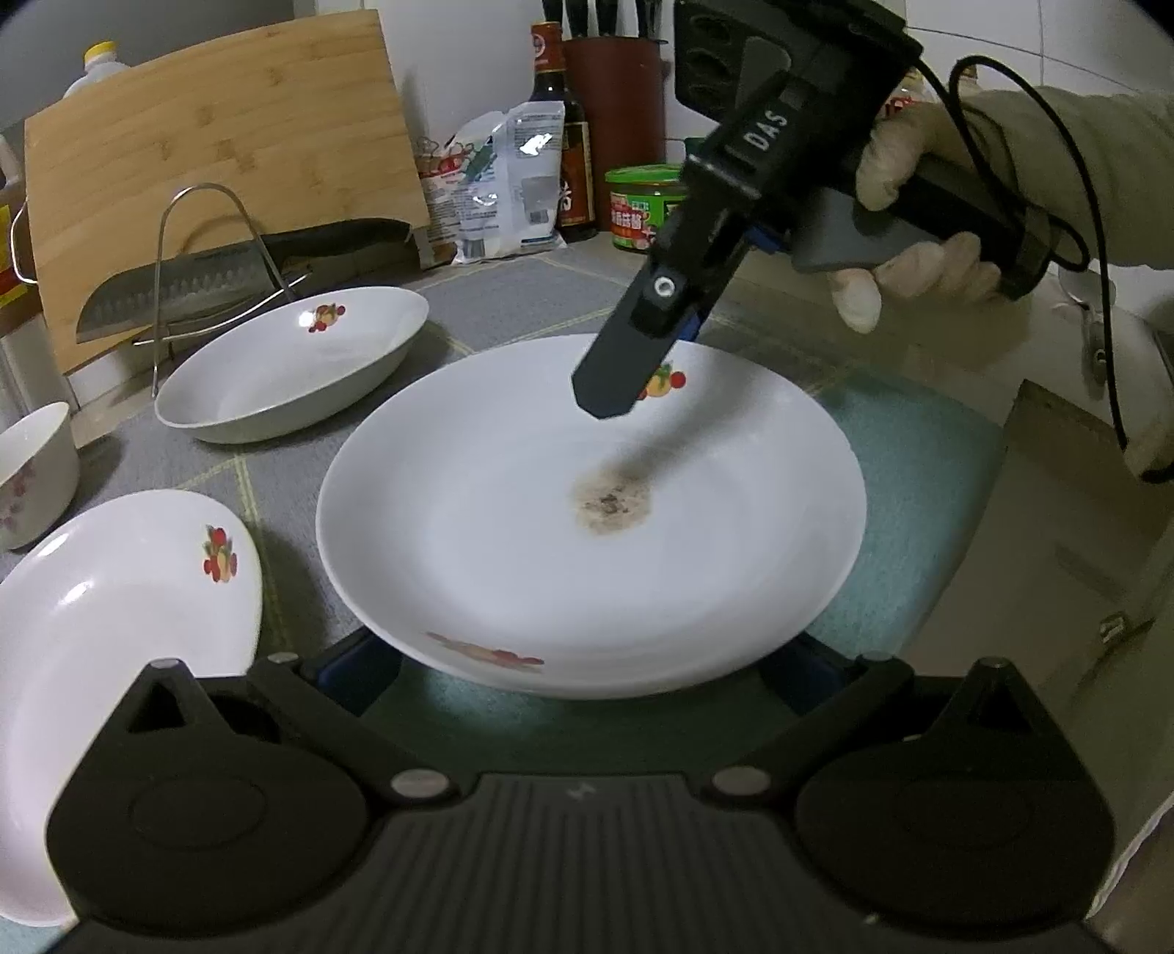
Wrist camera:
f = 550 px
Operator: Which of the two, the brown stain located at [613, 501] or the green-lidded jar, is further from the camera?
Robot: the green-lidded jar
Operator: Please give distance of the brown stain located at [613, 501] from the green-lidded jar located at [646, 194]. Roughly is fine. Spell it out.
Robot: thirty-six centimetres
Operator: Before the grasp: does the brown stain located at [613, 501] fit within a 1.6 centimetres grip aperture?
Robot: nope
